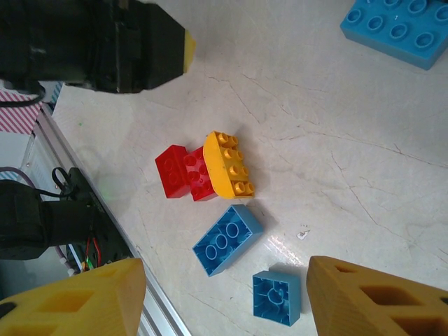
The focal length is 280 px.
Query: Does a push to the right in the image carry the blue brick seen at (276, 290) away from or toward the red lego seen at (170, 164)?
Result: Away from
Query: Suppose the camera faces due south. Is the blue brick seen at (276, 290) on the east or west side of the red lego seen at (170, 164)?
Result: West
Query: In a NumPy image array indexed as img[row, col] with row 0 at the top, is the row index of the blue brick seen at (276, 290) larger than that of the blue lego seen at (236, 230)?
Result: Yes
